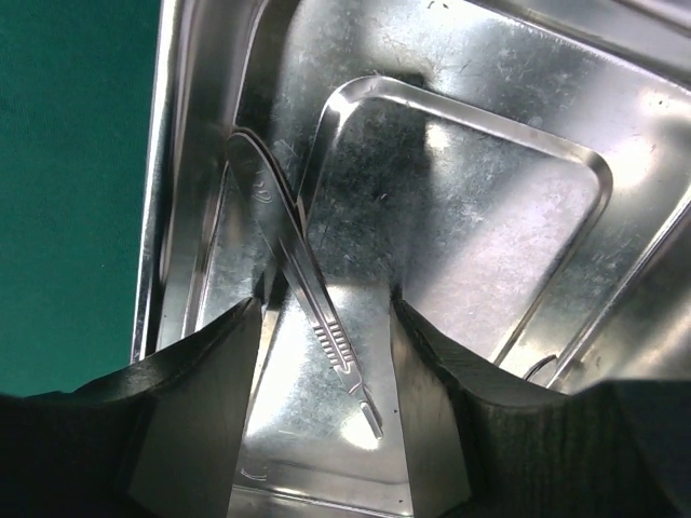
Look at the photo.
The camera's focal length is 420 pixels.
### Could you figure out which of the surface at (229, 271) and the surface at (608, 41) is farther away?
The surface at (229, 271)

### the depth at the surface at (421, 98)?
4.7 inches

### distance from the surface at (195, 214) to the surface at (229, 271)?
1.0 inches

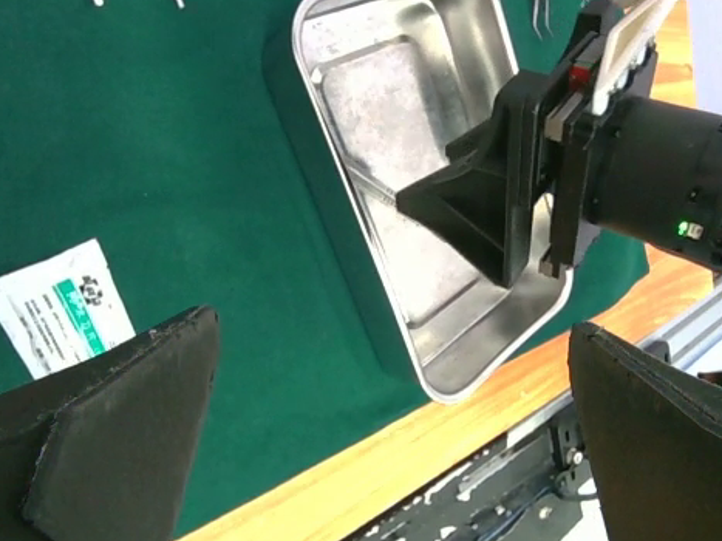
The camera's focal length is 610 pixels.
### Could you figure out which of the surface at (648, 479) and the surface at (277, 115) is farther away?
The surface at (277, 115)

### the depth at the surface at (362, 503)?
14.7 inches

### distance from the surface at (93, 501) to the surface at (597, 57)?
8.2 inches

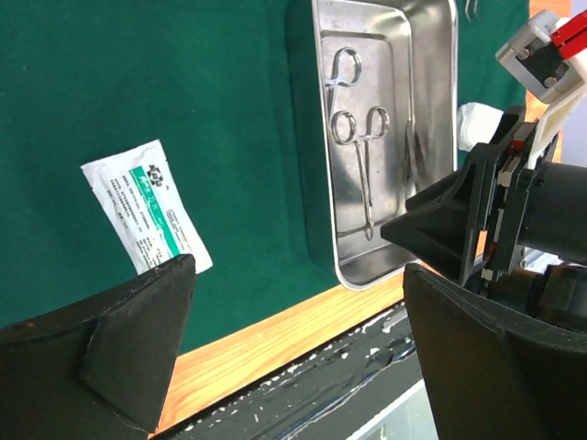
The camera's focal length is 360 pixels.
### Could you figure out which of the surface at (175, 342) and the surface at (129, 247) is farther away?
The surface at (129, 247)

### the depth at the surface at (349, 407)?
14.8 inches

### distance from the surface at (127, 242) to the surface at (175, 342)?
4.6 inches

